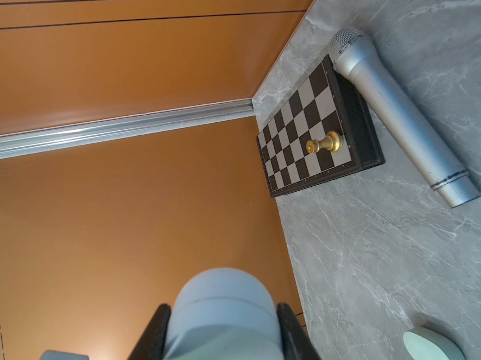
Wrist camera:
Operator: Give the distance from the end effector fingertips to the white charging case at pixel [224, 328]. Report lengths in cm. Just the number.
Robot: 2.4
